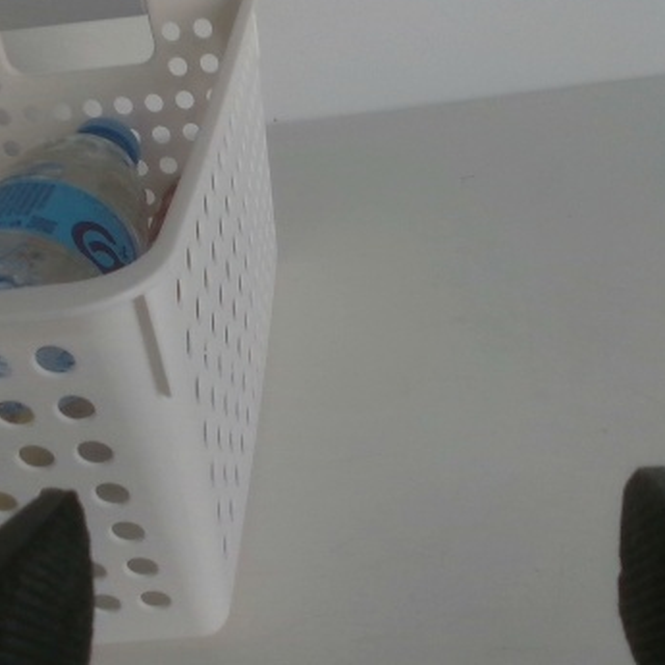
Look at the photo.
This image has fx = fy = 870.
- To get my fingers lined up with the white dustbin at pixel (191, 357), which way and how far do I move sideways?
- 4.2 cm to the left
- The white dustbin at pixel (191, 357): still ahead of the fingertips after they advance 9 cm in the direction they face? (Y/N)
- Y
